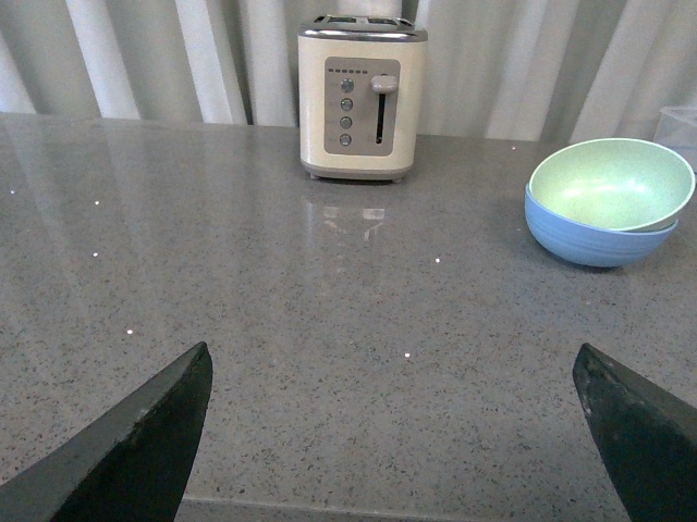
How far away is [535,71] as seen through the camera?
28.17 inches

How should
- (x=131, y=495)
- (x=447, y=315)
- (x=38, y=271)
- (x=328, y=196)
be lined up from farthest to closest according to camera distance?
(x=328, y=196), (x=38, y=271), (x=447, y=315), (x=131, y=495)

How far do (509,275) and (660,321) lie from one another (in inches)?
4.86

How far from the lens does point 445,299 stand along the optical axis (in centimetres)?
36.8

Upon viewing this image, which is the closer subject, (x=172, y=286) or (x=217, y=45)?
(x=172, y=286)

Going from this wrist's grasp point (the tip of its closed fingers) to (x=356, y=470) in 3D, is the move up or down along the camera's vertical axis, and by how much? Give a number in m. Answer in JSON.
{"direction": "down", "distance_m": 0.088}

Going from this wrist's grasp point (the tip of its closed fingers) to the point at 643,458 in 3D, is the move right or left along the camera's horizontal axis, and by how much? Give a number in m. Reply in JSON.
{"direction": "right", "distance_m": 0.046}

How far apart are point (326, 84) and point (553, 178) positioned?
10.69 inches

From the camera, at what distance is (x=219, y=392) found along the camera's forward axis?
0.905 feet

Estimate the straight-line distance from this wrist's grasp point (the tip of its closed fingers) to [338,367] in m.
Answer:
0.202

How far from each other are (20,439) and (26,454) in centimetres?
1.2

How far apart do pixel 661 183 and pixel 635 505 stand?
43.4cm

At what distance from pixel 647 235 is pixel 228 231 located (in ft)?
1.286

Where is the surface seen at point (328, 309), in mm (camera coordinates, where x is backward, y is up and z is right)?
(-351, -34, -16)

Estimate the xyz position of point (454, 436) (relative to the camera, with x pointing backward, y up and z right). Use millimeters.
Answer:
(-254, -99, 62)

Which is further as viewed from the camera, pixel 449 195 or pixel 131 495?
pixel 449 195

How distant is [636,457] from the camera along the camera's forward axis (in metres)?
0.081

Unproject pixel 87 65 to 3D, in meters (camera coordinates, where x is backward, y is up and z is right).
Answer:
(-0.747, 0.351, -0.452)

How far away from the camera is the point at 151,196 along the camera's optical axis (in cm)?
53.0

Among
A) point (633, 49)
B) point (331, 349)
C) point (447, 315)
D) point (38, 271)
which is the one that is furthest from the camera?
point (633, 49)

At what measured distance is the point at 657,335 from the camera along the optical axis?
1.111 feet

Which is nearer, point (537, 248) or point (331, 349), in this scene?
point (331, 349)

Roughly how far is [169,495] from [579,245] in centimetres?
39.0

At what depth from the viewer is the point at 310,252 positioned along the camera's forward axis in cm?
42.6

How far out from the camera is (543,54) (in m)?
0.701

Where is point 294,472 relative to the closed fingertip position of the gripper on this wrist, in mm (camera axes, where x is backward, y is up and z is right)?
(-130, -88, -38)

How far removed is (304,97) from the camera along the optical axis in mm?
513
